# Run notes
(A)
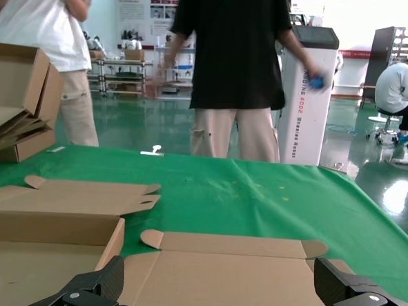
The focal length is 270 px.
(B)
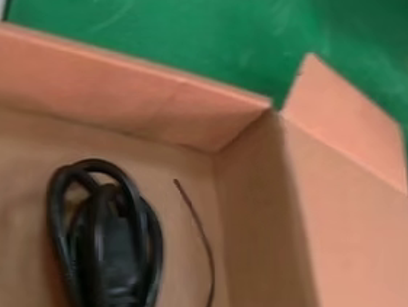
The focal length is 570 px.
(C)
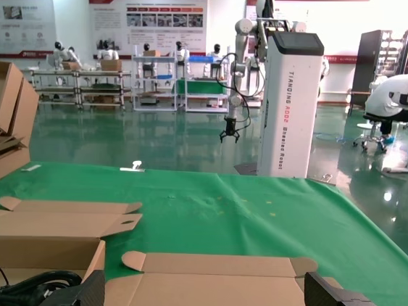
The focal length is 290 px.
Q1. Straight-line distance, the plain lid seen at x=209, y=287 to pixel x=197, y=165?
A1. ~258.7 cm

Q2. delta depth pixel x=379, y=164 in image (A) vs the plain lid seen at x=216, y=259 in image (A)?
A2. ~226.8 cm

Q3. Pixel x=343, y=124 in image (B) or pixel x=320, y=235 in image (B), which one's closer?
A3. pixel x=320, y=235 in image (B)

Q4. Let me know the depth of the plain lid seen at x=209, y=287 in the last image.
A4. ~39.9 cm

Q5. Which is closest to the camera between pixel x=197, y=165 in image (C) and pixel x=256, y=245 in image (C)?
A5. pixel x=256, y=245 in image (C)

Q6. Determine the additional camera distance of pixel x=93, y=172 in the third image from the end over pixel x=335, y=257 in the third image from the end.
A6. ~28.0 cm

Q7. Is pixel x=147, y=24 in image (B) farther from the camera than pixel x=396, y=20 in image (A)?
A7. no

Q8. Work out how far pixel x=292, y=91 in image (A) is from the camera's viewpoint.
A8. ~144.0 cm

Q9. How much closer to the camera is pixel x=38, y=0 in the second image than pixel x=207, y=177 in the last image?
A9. 49.6 cm

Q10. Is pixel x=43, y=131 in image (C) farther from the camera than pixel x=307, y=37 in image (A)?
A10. yes

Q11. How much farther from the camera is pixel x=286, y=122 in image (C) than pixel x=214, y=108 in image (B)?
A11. 122.1 cm

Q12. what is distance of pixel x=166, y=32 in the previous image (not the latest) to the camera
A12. ~36.0 cm

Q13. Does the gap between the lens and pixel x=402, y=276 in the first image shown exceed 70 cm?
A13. no

